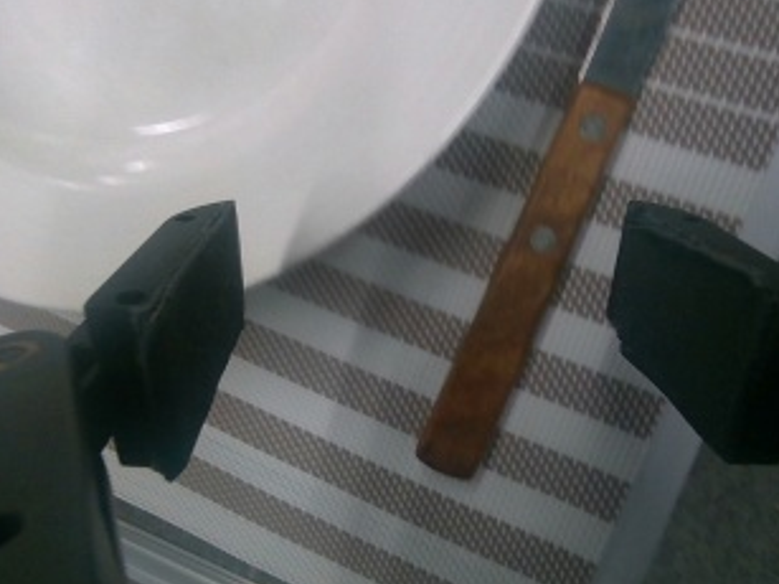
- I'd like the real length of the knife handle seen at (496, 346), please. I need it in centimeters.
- 9.5 centimeters
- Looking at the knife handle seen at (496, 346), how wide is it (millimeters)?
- 14 millimeters
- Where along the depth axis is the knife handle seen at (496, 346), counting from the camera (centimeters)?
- 12.8 centimeters
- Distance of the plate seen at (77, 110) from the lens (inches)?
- 5.5 inches
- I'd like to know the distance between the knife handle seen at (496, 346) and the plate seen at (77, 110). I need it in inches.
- 4.7 inches
